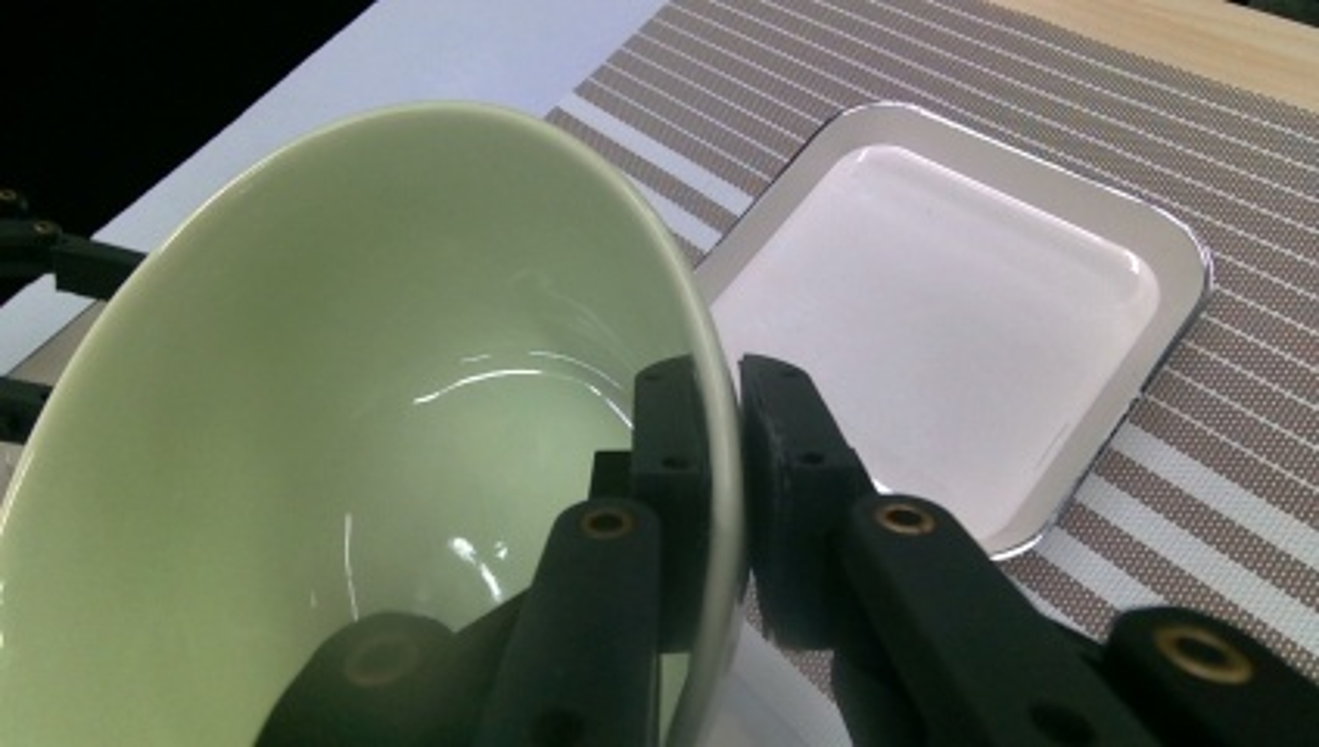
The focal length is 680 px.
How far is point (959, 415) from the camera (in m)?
0.240
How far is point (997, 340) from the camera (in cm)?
24.8
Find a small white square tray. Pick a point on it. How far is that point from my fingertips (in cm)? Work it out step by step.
Where the fingertips would meet: at (711, 411), depth: about 11.2 cm
Small white square tray: at (978, 291), depth: about 25.7 cm
Ahead = object depth - fingertip depth = 25.7 - 11.2 = 14.5 cm
Right of the fingertips: about 11.3 cm
Down from the fingertips: about -3.7 cm
Straight-line distance = sqrt(ahead^2 + right^2 + down^2) = sqrt(14.5^2 + 11.3^2 + (-3.7)^2) = 18.8 cm
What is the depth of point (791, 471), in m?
0.077
